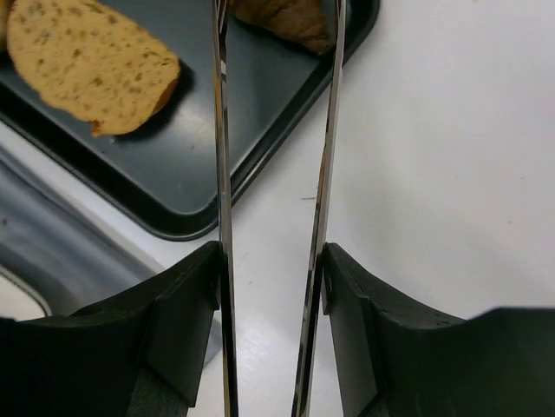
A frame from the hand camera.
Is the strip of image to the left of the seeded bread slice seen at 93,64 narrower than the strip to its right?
yes
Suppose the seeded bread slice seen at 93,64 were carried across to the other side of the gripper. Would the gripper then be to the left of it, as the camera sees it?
yes
